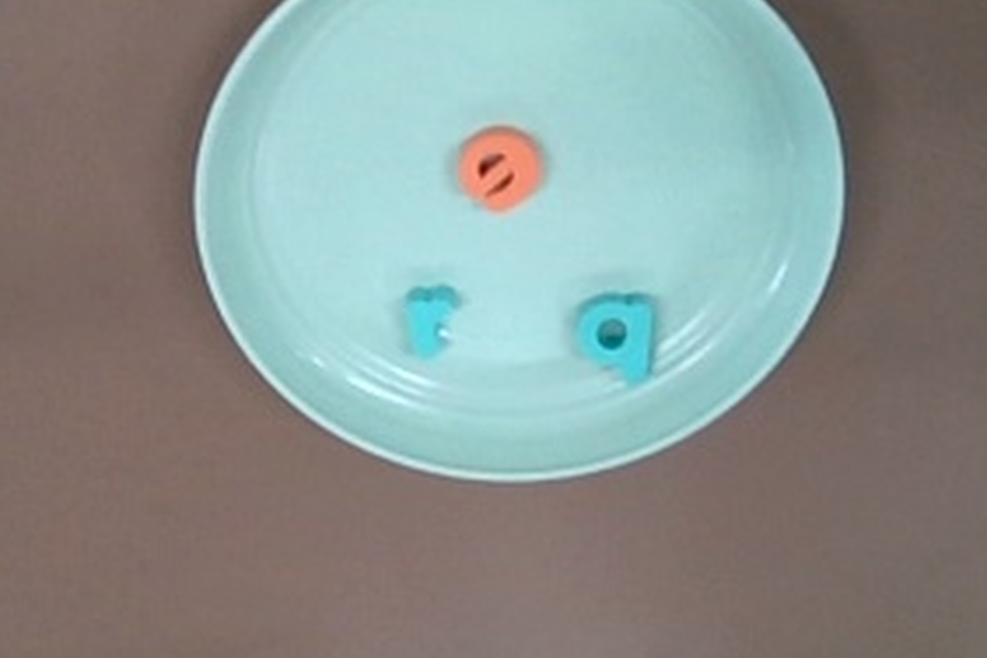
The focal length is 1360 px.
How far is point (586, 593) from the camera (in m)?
0.539
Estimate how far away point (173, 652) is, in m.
0.576
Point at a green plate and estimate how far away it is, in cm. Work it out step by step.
Location: (348, 96)
Edges: (194, 196), (845, 196)
Apparent size = 845 − 194 = 651 px
Real size ≈ 19.8 cm
Distance = focal length × real size ÷ apparent size = 1360 × 19.8 ÷ 651 = 41.4 cm
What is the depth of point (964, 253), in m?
0.440
